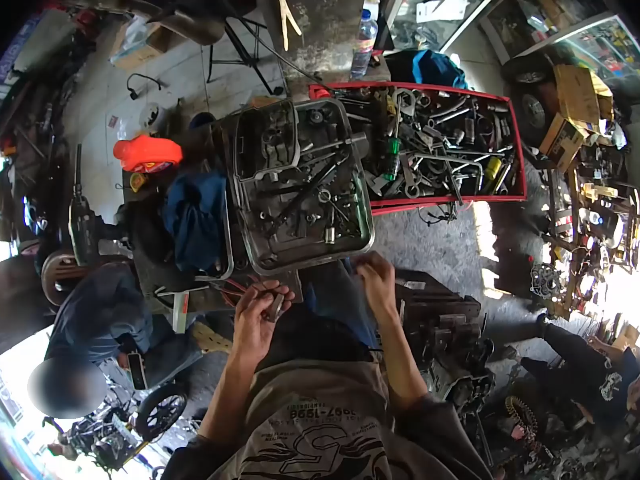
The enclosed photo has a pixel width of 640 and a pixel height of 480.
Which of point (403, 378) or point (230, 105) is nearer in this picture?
point (403, 378)

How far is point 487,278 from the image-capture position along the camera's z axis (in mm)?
1293

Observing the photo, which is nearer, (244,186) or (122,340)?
(244,186)

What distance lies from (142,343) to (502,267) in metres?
2.052

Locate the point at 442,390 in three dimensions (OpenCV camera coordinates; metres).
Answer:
(0.303, 0.369, 0.467)

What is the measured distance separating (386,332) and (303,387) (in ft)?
0.557

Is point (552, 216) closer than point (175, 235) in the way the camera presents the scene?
No

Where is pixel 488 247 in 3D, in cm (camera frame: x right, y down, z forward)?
(103.0, 3.3, 125.5)

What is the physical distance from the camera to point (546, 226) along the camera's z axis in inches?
46.98

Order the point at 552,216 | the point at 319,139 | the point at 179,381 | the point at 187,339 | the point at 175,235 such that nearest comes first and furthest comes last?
the point at 175,235 → the point at 319,139 → the point at 187,339 → the point at 552,216 → the point at 179,381

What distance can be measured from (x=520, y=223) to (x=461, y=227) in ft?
1.652

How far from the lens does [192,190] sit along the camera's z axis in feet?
1.623

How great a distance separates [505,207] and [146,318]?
2021mm

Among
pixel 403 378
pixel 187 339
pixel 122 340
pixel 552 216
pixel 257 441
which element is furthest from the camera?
pixel 552 216

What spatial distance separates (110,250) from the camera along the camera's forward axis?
1.083 meters

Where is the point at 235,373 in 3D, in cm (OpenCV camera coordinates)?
(-13.1, 20.4, 32.2)

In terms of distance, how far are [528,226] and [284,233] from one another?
163.7 cm

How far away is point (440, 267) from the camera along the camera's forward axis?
129.8 centimetres

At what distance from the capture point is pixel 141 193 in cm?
57.4

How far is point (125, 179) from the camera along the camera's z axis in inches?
22.64

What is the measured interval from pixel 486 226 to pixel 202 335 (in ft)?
5.514

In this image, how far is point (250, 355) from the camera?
1.096 ft

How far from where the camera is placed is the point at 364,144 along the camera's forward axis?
22.21 inches
